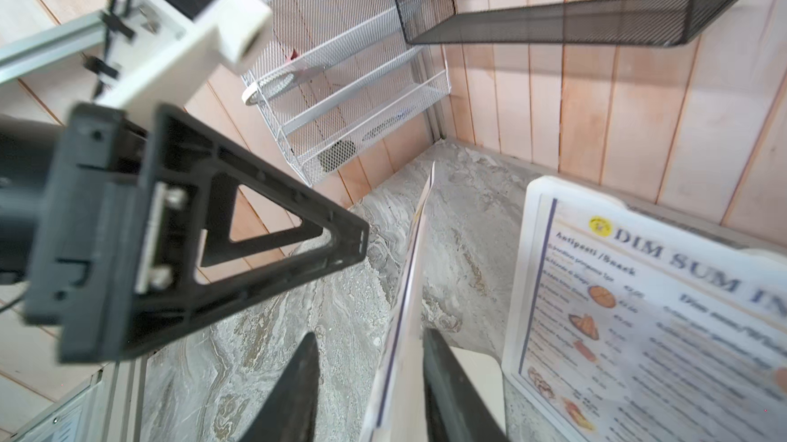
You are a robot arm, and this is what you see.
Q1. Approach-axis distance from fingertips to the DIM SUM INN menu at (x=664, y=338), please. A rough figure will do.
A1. 61mm

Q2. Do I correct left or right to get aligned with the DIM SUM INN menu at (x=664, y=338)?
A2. right

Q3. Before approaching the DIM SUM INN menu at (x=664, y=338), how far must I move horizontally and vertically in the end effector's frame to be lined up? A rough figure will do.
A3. 177mm to the right, then 76mm down

